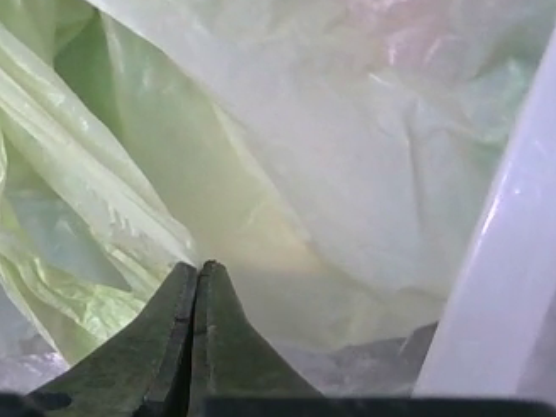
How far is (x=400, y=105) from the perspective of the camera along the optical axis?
0.154 meters

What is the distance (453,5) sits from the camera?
0.157m

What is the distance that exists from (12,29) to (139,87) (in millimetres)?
34

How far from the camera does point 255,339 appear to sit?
0.100m

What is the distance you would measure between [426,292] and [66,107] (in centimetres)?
9.1

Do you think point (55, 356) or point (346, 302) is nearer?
point (346, 302)

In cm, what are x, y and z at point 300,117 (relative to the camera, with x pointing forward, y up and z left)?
(14.8, 2.0, -0.5)

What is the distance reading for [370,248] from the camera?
0.499 feet

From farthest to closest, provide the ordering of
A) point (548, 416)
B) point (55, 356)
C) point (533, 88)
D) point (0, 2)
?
point (55, 356), point (0, 2), point (533, 88), point (548, 416)

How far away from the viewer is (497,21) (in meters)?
0.159

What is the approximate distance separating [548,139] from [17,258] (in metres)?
0.116

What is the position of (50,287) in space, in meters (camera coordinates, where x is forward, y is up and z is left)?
(0.153, -0.019, 0.054)

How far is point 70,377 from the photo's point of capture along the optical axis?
0.275ft

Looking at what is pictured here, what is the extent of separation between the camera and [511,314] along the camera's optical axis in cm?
13.3

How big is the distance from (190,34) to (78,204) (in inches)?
1.79

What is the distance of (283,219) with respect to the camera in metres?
0.159

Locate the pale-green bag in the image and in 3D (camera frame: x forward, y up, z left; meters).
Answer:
(227, 17), at (0.143, 0.041, 0.011)

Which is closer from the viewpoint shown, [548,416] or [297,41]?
[548,416]
